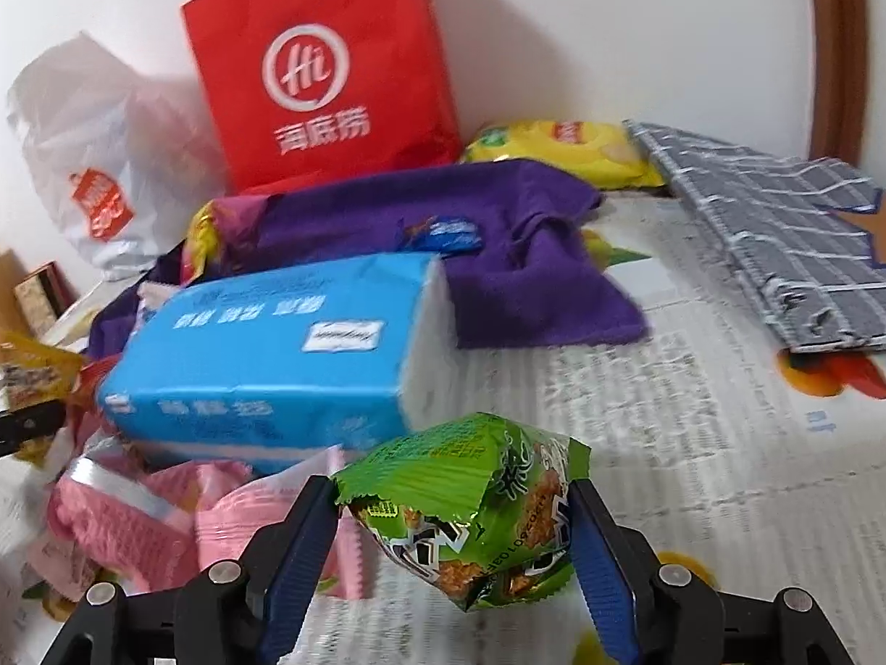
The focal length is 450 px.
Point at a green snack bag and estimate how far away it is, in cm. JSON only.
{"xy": [463, 501], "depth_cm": 9.1}
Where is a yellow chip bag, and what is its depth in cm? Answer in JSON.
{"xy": [600, 154], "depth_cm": 35.4}
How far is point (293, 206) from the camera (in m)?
0.40
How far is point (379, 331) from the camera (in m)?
0.15
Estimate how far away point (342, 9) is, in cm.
27.5
